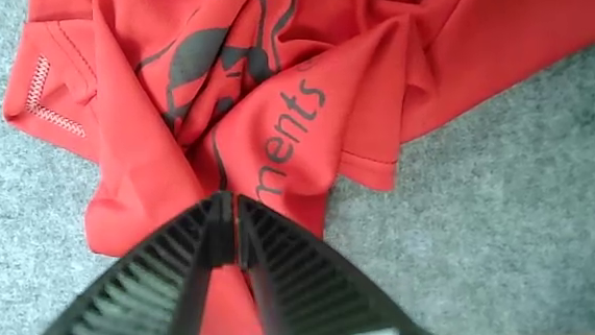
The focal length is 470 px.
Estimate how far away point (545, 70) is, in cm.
20.2
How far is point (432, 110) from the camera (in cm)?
18.1
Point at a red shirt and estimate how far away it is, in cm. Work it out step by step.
Pixel: (242, 62)
Edges: (15, 64), (549, 64)
Apparent size = 549 - 15 = 534 px
Physical size ~ 24.3 cm
Distance = focal length * physical size / apparent size = 470 * 24.3 / 534 = 21.4 cm
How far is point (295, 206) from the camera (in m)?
0.201
